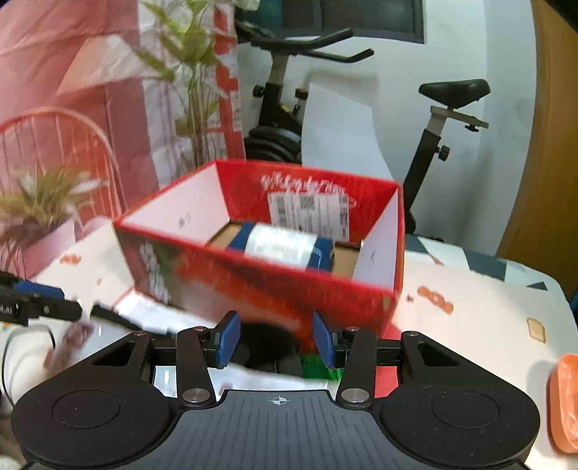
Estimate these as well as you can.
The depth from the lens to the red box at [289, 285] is 21.0 cm.
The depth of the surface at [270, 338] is 23.9 cm.
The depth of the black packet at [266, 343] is 23.8 cm.
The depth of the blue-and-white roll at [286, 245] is 33.5 cm.
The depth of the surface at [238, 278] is 23.0 cm.
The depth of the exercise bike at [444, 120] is 65.8 cm.
